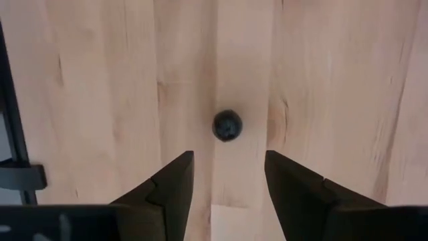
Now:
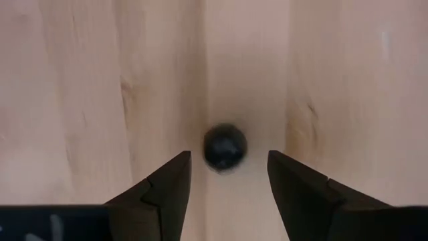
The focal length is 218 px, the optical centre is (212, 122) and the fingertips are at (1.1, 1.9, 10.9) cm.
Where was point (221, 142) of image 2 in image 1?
[225, 122]
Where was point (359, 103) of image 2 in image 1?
[315, 99]
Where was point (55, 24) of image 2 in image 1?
[112, 38]
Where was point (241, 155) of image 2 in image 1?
[238, 131]
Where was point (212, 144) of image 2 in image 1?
[219, 123]
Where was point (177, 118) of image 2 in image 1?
[195, 105]
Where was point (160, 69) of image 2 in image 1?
[184, 69]
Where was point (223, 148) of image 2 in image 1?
[226, 126]
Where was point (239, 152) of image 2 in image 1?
[237, 129]
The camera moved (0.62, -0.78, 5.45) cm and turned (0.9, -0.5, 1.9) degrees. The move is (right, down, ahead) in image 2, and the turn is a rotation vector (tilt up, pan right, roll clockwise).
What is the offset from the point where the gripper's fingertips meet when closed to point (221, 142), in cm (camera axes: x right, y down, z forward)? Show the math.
In image 1: (225, 122)
Lens distortion: small
With the camera's turn undone = (225, 122) rotated by (-0.9, 0.5, -1.9) degrees = (227, 125)
Shift in y = 125 - 142 = -17 px
Pixels from centre = 125 - 122 = 3 px
Depth = (focal length * move down - pixels from centre * move ahead) / shift = (218 * (-0.78) - 3 * 5.45) / (-17) = (-170.04 - 16.35) / (-17) = -186.39 / (-17) = 11.0 cm
Right of the camera = (x - centre x) * depth / focal length = (221 - 212) * 11.0 / 218 = 0.5 cm
Down from the camera = (y - centre y) * depth / focal length = (142 - 122) * 11.0 / 218 = 1.0 cm
From the fingertips = (right, down, depth) - fingertips = (0.5, 1.0, 11.0) - (1.1, 1.9, 10.9) = (-0.6, -0.9, 0.1) cm
Would closing now pinch that exact spot? yes
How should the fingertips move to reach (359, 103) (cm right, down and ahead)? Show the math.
In image 1: (315, 99)
Lens distortion: small
With the camera's turn undone = (315, 99) rotated by (-0.9, 0.5, -1.9) degrees = (316, 99)
Shift in x = 316 - 359 = -43 px
Pixels from centre = 316 - 212 = 104 px
Depth = (focal length * move right - pixels from centre * move ahead) / shift = (218 * 0.62 - 104 * 5.45) / (-43) = (135.16 - 566.8) / (-43) = -431.64 / (-43) = 10.0 cm
Right of the camera = (x - centre x) * depth / focal length = (359 - 212) * 10.0 / 218 = 6.7 cm
Down from the camera = (y - centre y) * depth / focal length = (103 - 122) * 10.0 / 218 = -0.9 cm
From the fingertips = (right, down, depth) - fingertips = (6.7, -0.9, 10.0) - (1.1, 1.9, 10.9) = (5.6, -2.8, -0.9) cm
Would closing now pinch that exact spot? no
